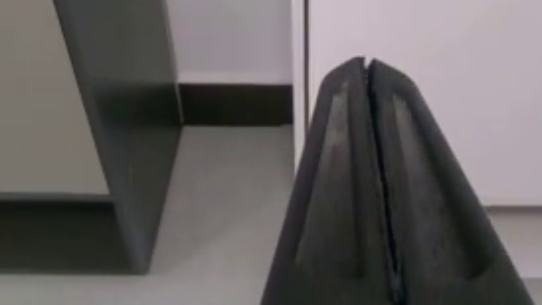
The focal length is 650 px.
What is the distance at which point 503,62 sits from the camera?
473 millimetres

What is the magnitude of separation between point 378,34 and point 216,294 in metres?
0.348

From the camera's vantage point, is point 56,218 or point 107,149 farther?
point 56,218

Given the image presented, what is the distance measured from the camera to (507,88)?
0.491 m

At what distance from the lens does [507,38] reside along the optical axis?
45.9cm

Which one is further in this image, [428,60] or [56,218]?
[56,218]

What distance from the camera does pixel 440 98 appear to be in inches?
19.67

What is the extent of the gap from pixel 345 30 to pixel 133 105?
0.254m

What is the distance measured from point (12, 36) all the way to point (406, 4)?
0.283m

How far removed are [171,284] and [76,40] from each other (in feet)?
1.011

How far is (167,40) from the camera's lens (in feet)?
2.488

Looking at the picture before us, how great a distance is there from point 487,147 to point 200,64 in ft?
1.277

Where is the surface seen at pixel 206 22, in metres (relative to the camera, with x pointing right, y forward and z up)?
(-0.073, 0.760, 0.150)

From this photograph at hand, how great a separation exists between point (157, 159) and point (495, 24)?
41.5 centimetres

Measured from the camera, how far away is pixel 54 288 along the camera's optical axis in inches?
27.69

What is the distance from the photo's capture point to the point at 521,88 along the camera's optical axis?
0.490m

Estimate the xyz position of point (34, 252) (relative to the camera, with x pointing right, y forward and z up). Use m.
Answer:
(-0.241, 0.700, -0.101)

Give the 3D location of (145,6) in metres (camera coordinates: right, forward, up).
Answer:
(-0.124, 0.656, 0.145)

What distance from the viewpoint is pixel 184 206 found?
765 millimetres

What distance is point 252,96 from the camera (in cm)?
82.4
